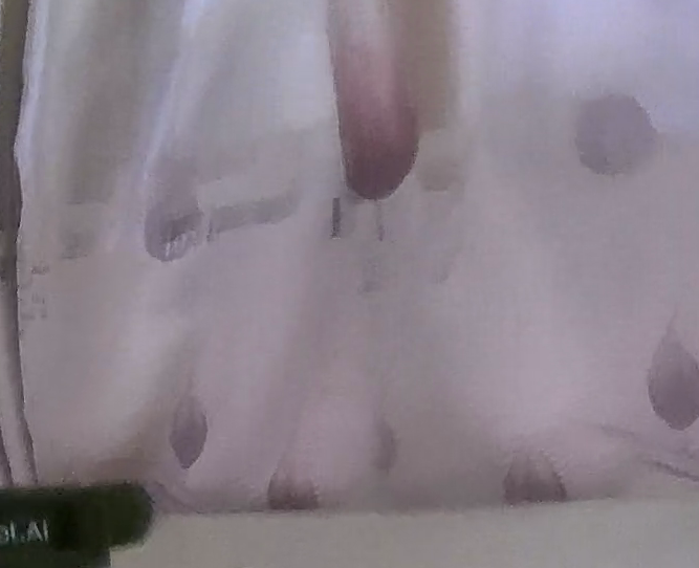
Seen from the camera, the spot at (165, 398) lies at a depth of 33.4 in.
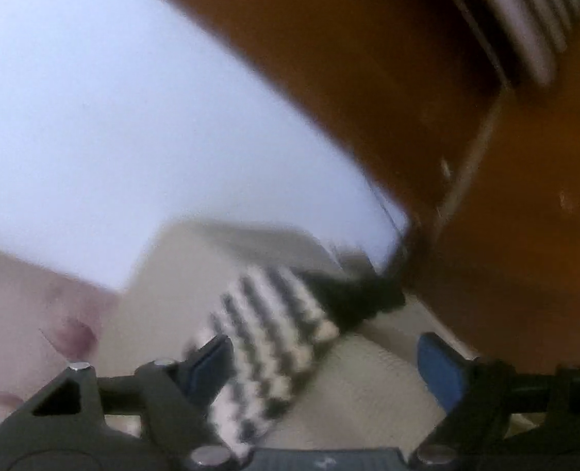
Seen from the camera, the spot at (206, 123) lies at a depth of 21.3 in.
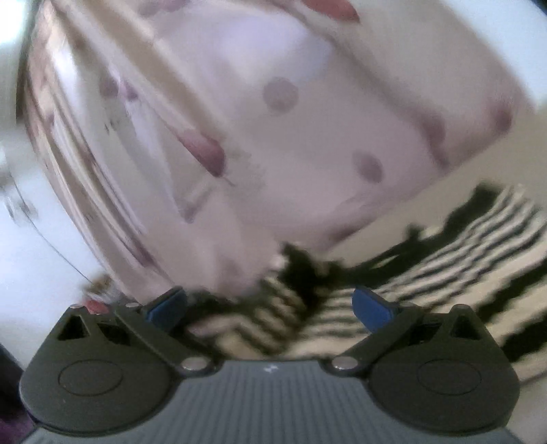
Seen from the camera, the spot at (122, 279) lies at a depth of 42.6 in.
